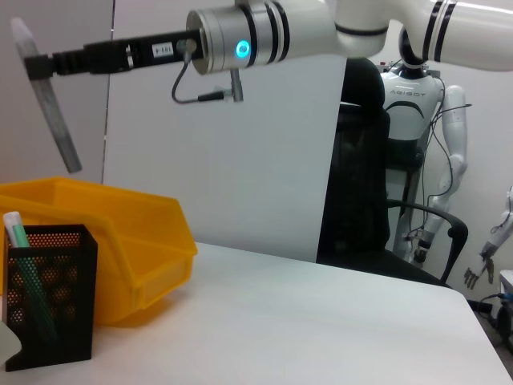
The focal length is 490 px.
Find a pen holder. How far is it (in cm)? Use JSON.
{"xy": [48, 297], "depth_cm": 42.0}
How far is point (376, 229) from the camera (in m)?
1.982
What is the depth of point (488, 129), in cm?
254.6
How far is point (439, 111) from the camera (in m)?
2.313
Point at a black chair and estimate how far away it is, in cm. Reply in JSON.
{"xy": [361, 193], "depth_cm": 198.8}
